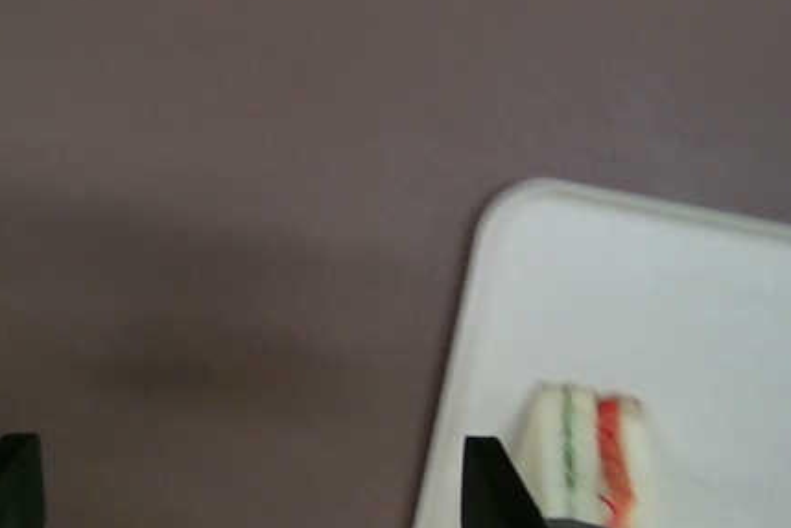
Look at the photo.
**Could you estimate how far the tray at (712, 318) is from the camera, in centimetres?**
34.5 cm or so.

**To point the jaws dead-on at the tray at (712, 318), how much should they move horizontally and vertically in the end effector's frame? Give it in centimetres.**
Move the gripper 20.8 cm right and 2.7 cm down.

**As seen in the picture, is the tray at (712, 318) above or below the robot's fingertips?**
In the picture, the tray at (712, 318) is above the robot's fingertips.

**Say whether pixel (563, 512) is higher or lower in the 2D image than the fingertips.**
In the 2D image, pixel (563, 512) appears lower than the fingertips.

